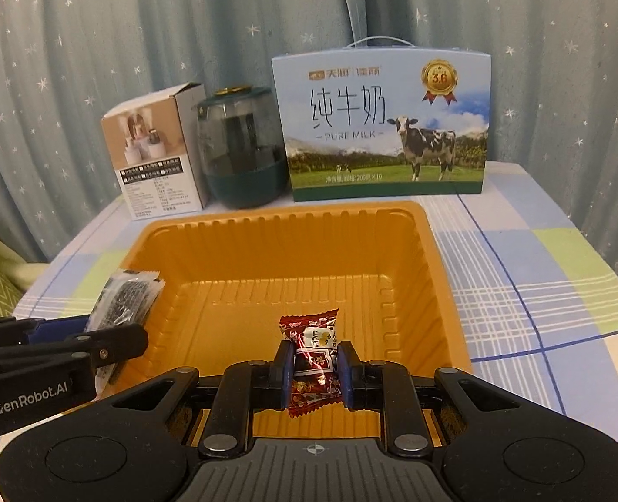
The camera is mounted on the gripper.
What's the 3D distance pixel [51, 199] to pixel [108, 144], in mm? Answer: About 631 millimeters.
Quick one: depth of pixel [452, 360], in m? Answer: About 0.157 meters.
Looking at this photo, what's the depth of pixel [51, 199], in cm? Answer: About 78.1 centimeters.
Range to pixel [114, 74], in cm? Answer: About 53.7 centimeters.
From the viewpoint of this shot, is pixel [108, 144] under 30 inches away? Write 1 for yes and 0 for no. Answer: 1
